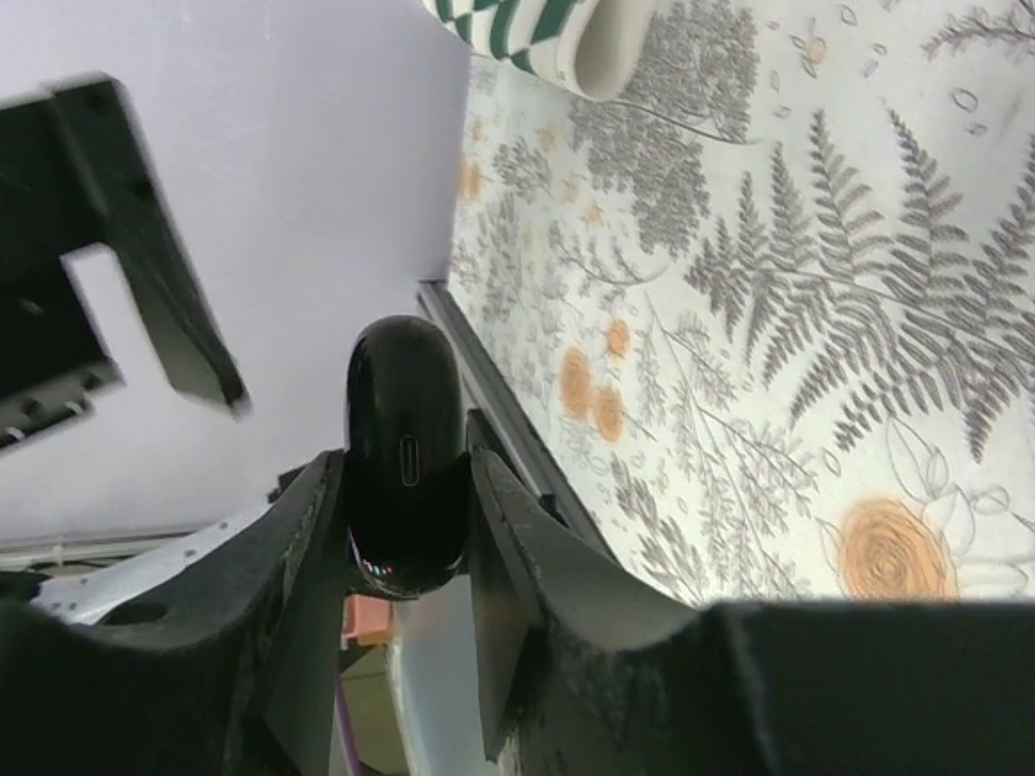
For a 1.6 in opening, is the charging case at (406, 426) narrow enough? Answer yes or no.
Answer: yes
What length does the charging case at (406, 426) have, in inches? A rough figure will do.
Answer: 2 in
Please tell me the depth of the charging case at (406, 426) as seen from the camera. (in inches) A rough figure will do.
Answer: 5 in
